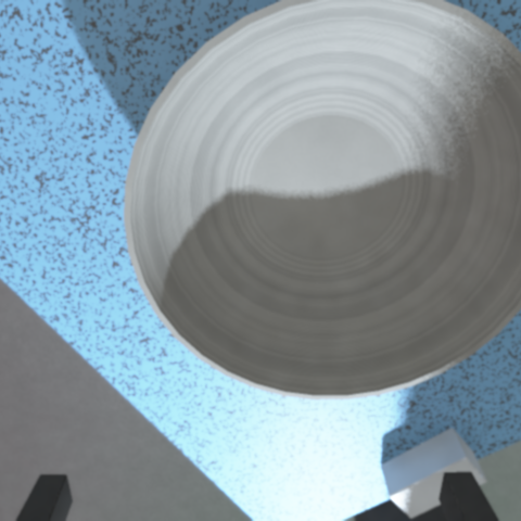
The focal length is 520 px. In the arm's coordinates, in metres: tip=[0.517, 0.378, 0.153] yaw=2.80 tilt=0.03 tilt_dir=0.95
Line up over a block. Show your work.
Block: at (426, 471)
Spot straight below the gripper: (253, 239)
Gap right in the image ≈ 0.114 m
Gap up in the image ≈ -0.163 m
Image right, in the arm's axes = (cos(yaw), sin(yaw)) = (cos(2.80), sin(2.80)) = (-0.942, 0.335)
Image up, in the arm's axes = (-sin(yaw), cos(yaw)) = (-0.335, -0.942)
Move = gap right · image right + gap up · image up = 0.114 · (-0.942, 0.335) + (-0.163) · (-0.335, -0.942) = (-0.053, 0.192) m
Target = tip + move = (0.517, 0.378) + (-0.053, 0.192) = (0.464, 0.570) m
Distance to move = √((-0.053)² + 0.192²) = 0.199 m
Lined up already (within 0.02 m)? 0.199 ≥ 0.02, so no
